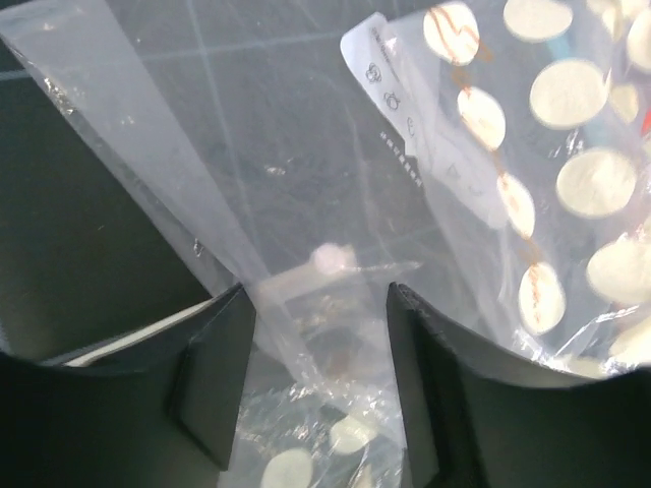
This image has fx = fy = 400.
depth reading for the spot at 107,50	16 centimeters
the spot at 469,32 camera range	18 centimeters
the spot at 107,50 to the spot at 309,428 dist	19 centimeters
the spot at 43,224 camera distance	15 centimeters
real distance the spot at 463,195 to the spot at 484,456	14 centimeters
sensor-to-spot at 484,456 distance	6 centimeters
